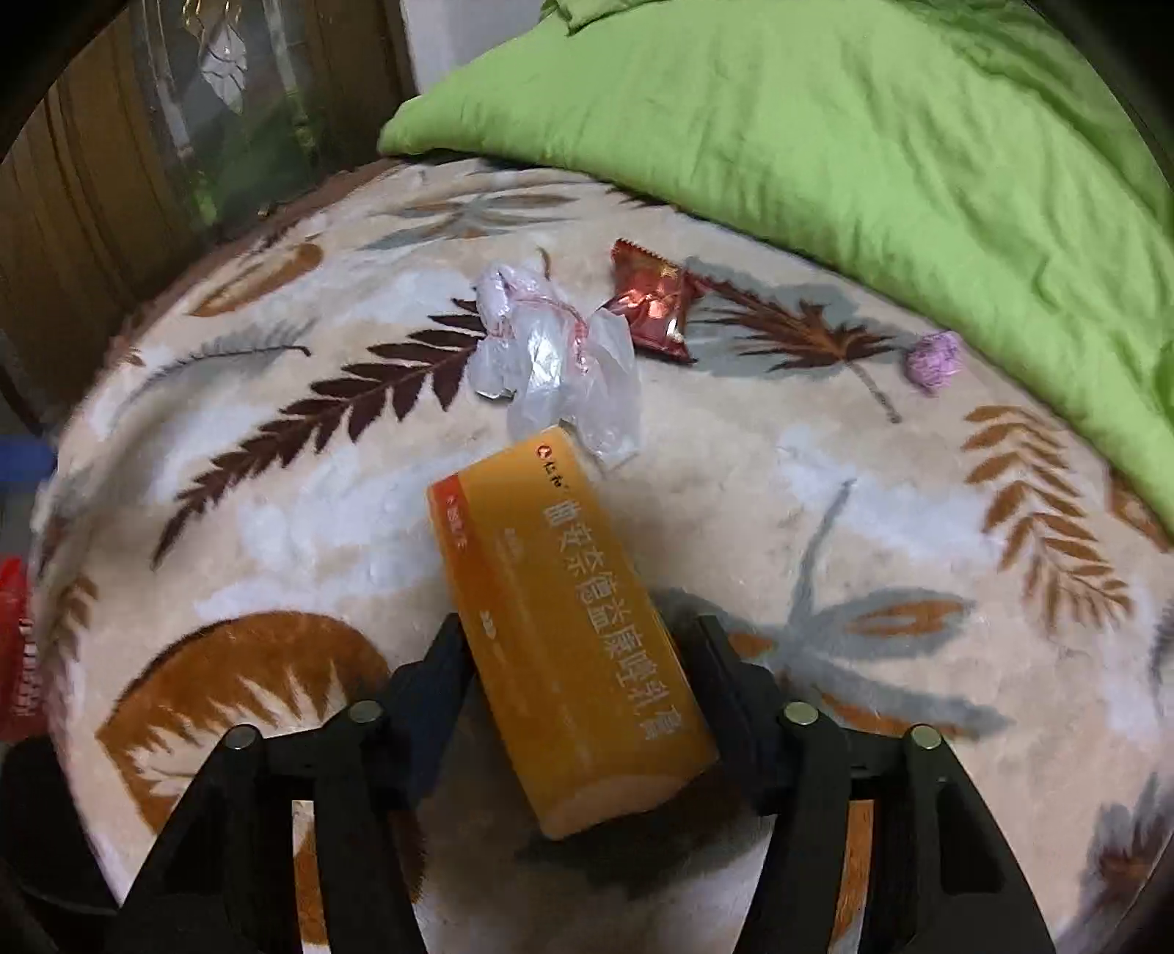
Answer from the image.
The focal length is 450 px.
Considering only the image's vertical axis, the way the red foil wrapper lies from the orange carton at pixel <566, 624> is up.
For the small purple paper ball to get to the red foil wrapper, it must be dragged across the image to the left.
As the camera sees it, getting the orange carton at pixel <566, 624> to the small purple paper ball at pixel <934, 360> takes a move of 17.8 cm right, 10.0 cm up and 6.0 cm forward.
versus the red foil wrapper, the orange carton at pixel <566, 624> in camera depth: closer
